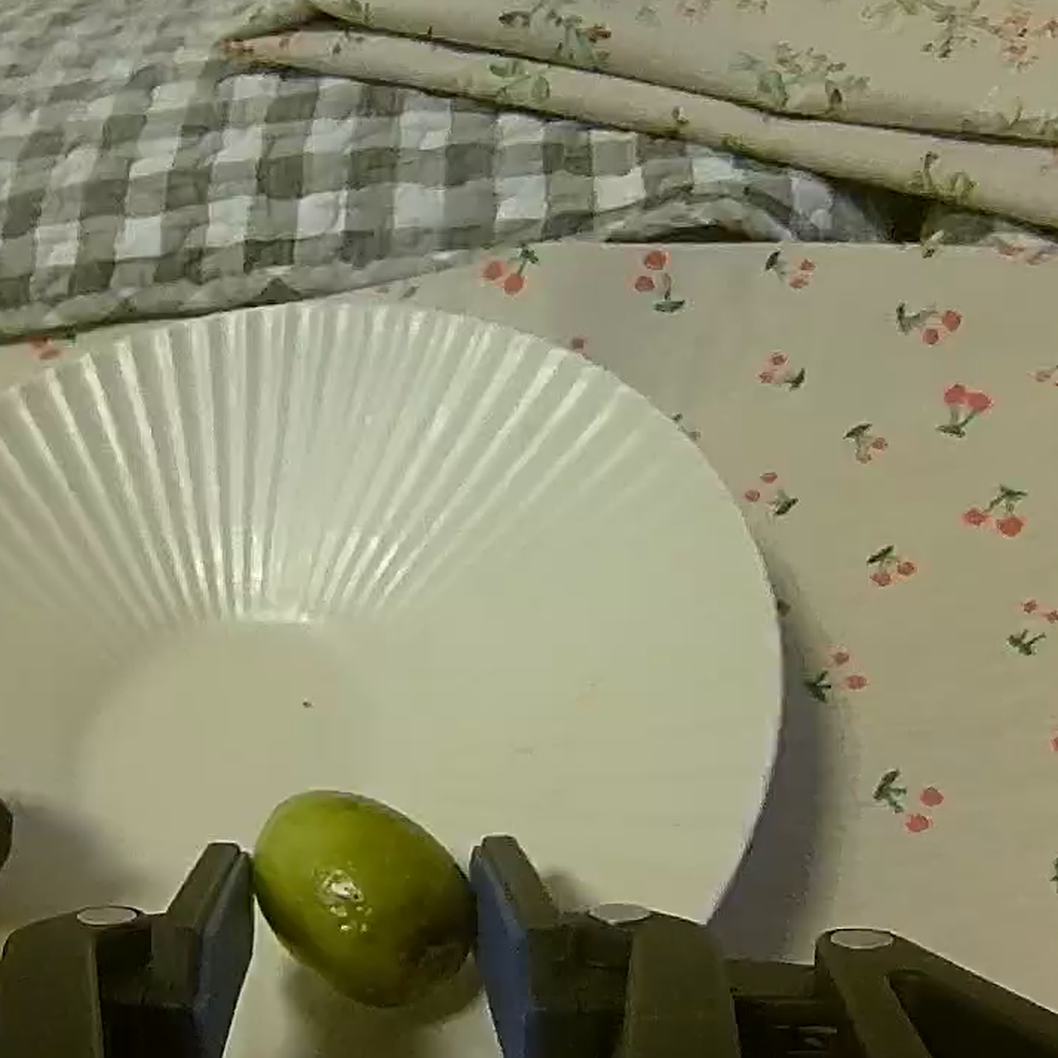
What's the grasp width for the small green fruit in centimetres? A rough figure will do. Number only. 3
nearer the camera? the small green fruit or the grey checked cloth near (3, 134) small green fruit
